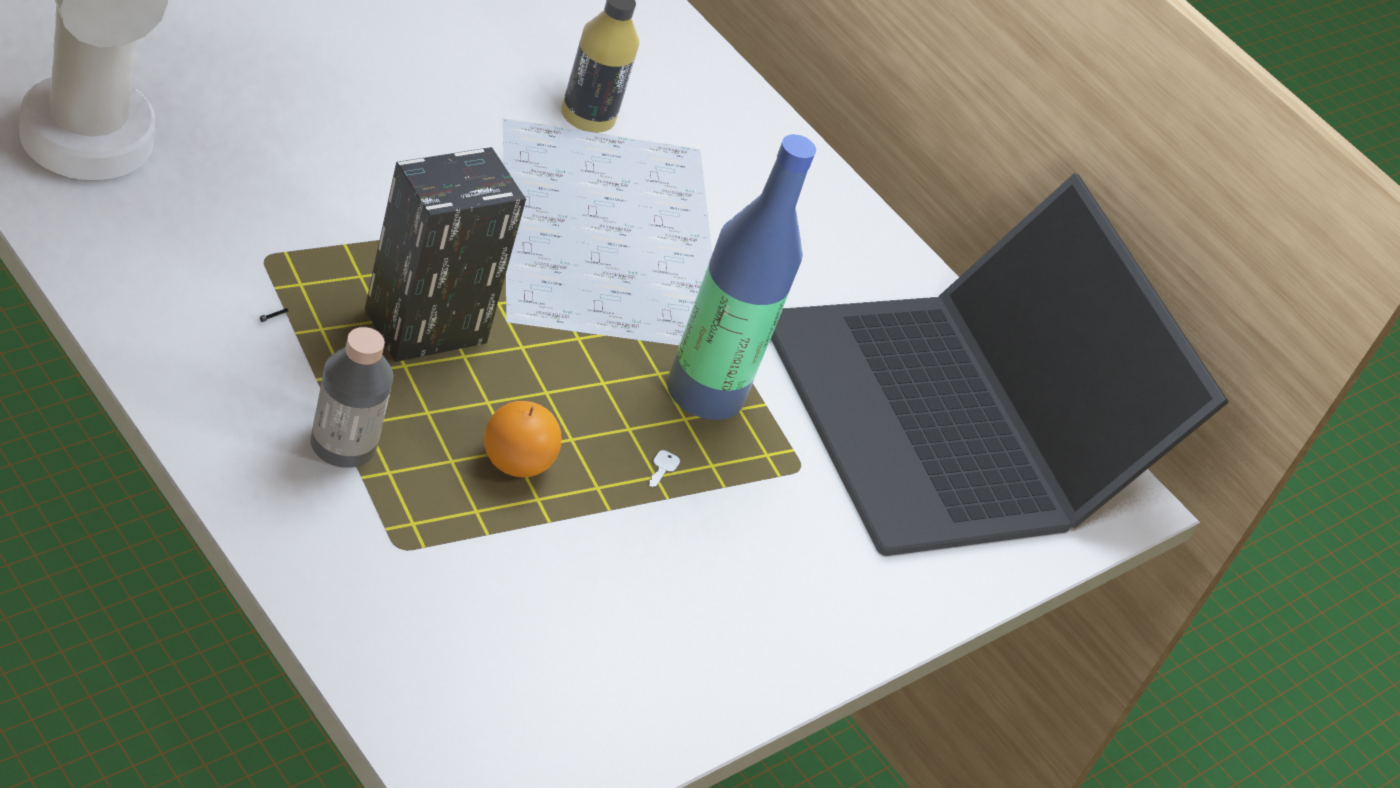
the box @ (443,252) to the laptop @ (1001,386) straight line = 0.58 m
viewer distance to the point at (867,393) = 2.07 m
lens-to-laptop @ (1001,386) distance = 2.12 m
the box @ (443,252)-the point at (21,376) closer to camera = the box @ (443,252)
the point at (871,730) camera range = 2.76 m
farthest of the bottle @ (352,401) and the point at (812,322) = the point at (812,322)
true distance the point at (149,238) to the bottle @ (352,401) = 0.32 m
